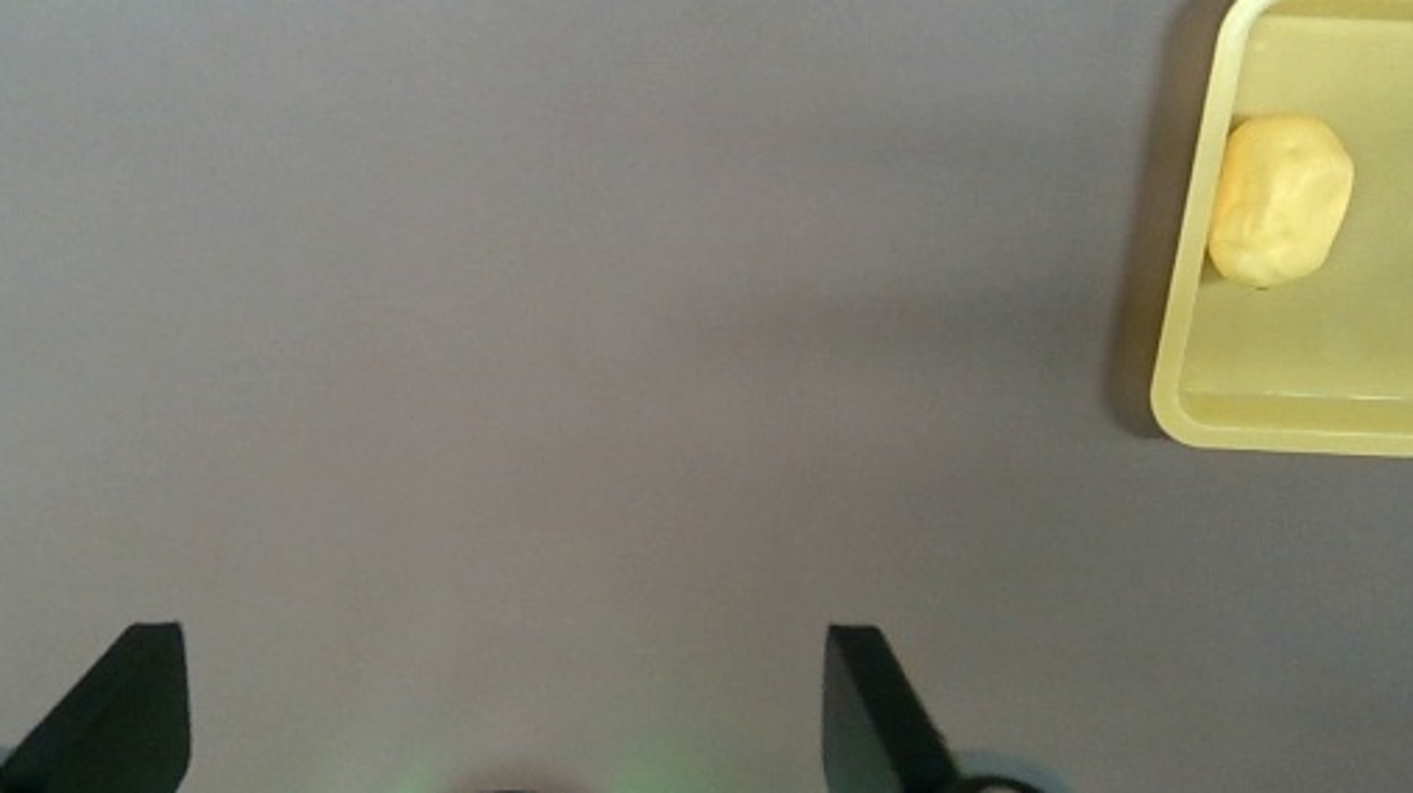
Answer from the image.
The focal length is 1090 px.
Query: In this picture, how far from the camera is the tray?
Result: 62.1 centimetres
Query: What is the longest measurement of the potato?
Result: 9.3 centimetres
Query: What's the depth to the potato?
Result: 55.8 centimetres
